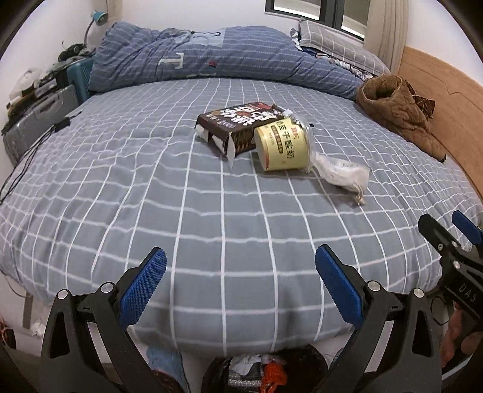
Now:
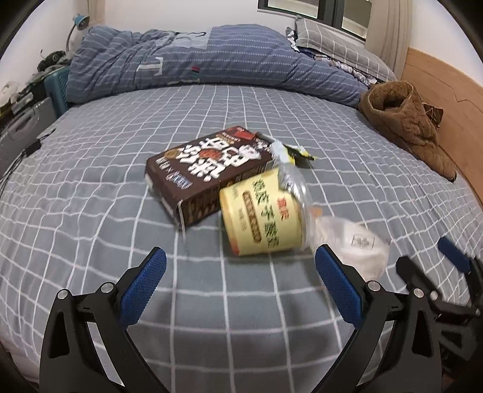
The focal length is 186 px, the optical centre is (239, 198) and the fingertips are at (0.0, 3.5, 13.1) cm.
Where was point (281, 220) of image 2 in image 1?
[294, 138]
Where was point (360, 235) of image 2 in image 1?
[348, 163]
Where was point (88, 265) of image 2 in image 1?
[152, 178]
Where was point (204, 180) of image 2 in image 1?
[243, 125]
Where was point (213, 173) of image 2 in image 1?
[248, 122]
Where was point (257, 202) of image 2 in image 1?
[279, 130]
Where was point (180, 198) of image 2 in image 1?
[230, 131]
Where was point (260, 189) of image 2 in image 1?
[281, 124]
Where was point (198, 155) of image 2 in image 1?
[235, 114]
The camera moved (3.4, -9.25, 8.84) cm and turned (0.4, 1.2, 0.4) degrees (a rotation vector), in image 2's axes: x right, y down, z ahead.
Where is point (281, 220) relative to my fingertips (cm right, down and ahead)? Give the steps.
Match in image 1: (294, 138)
Lens distortion: too large to triangulate
Depth by eye ≈ 14.0 cm
Right of the camera = (x - centre x) × depth / focal length = (281 - 239) × 14.0 / 186 = 3.2 cm
Down from the camera = (y - centre y) × depth / focal length = (220 - 198) × 14.0 / 186 = 1.7 cm
Offset = (right, down, depth) - fingertips = (3.2, 1.7, 14.0) - (0.0, 3.5, 13.1) = (3.2, -1.8, 0.9) cm
Between the fingers? maybe
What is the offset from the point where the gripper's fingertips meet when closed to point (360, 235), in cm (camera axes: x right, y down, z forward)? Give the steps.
Match in image 1: (348, 163)
Lens distortion: too large to triangulate
Depth by eye ≈ 16.5 cm
Right of the camera ≈ 12.8 cm
Down from the camera ≈ 3.9 cm
Offset = (right, down, depth) - fingertips = (12.8, 3.9, 16.5) - (0.0, 3.5, 13.1) = (12.8, 0.4, 3.4) cm
Between the fingers? no
